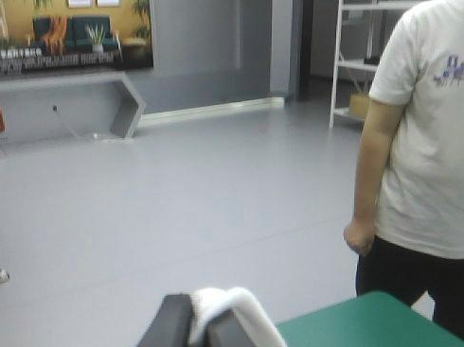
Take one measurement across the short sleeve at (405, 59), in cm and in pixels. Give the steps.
Actual size ≈ 8.0 cm
Edge pixels: (384, 53), (419, 64)
Size in pixels = √((419 - 384)² + (64 - 53)²) = 37 px
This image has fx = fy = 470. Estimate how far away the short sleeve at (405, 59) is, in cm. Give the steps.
Distance from the camera = focal length × actual size / size in pixels = 470 × 8.0 / 37 = 101.6 cm
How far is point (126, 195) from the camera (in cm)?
344.5
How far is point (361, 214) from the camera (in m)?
1.14
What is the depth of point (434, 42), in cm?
91.2
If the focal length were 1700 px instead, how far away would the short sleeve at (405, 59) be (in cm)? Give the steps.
Distance from the camera = focal length × actual size / size in pixels = 1700 × 8.0 / 37 = 367.6 cm
